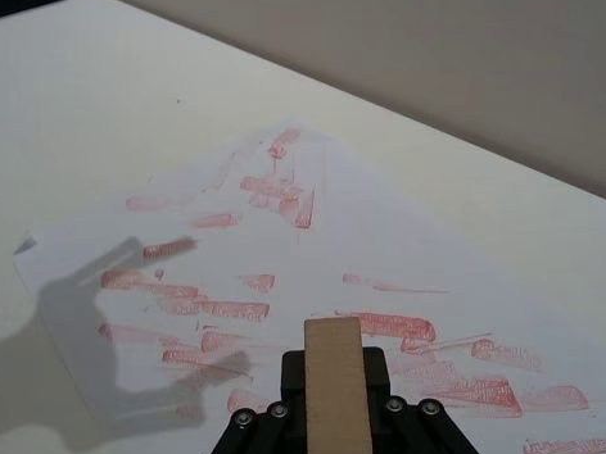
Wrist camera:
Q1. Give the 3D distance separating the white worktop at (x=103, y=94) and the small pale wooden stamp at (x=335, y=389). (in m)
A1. 0.35

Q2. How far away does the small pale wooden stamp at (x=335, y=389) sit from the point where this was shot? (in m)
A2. 0.15

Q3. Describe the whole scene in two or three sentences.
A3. A black gripper holds a pale wooden block over a sheet of white paper covered in smeared red marks. The paper lies on a white surface, with a plain greyish wall behind it. A shadow falls across the left side of the paper.

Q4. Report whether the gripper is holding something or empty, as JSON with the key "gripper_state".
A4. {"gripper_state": "holding something"}

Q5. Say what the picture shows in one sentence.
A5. The picture shows a robot gripper holding a piece of wood above white paper covered with many red, stamp-like smudges.

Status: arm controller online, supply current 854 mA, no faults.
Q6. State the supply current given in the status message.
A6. 854 mA

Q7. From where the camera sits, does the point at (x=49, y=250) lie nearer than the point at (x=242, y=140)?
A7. Yep.

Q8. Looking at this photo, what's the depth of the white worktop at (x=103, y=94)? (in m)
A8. 0.41

